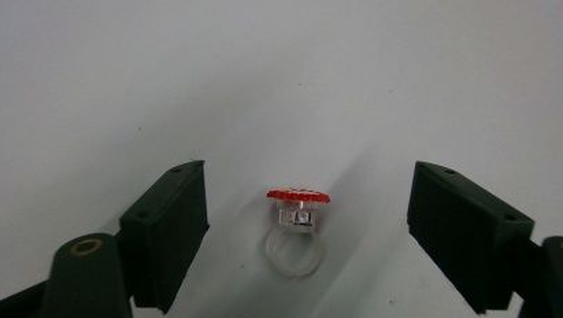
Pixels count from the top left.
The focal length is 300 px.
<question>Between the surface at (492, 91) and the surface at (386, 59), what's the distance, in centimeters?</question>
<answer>6.4 cm or so.</answer>
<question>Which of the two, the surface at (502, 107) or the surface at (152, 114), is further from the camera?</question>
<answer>The surface at (502, 107) sits farther back.</answer>
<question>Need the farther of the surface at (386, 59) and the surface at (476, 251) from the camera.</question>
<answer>The surface at (386, 59), by depth.</answer>
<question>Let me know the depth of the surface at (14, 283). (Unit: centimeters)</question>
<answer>It's roughly 10.8 cm from the lens.</answer>
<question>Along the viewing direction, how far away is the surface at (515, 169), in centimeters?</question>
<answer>Close to 15.3 cm.</answer>
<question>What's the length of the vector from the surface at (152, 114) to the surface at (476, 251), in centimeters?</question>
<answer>Around 13.2 cm.</answer>
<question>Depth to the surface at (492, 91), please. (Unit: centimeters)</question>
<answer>16.9 cm or so.</answer>
